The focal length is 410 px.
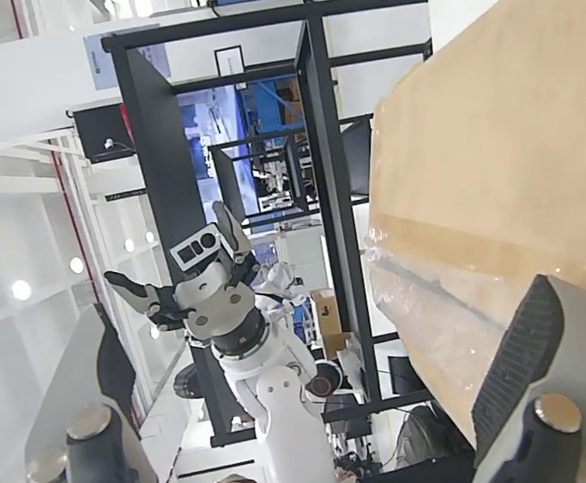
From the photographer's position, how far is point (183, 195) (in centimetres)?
86.9

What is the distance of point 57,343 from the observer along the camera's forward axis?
424.9 centimetres

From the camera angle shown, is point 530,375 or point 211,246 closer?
point 530,375

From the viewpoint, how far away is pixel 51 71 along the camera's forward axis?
9.515ft

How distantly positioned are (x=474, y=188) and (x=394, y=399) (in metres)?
0.717

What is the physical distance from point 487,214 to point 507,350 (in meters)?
0.082

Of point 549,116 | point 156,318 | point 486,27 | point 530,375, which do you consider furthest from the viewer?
point 156,318

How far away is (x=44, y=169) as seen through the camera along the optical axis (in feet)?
14.654

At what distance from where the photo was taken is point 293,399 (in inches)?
18.26

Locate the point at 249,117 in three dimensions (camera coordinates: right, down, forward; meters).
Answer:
(-0.305, -0.837, 2.972)

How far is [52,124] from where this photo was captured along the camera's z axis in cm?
295.2

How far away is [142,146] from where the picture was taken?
739 mm

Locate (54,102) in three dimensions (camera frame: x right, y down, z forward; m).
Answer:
(-1.592, -0.913, 2.931)

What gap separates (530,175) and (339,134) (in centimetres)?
63.9

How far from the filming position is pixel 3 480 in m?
3.325

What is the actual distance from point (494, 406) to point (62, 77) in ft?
11.241

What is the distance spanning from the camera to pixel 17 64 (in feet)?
9.429

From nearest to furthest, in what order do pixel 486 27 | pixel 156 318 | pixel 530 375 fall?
pixel 530 375 → pixel 486 27 → pixel 156 318

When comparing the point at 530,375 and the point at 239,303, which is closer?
the point at 530,375

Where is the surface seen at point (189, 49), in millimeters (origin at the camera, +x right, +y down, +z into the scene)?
(-728, -1327, 3019)

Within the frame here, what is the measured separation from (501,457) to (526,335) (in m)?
0.027

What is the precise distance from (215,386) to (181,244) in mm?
378

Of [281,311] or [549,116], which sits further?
[281,311]
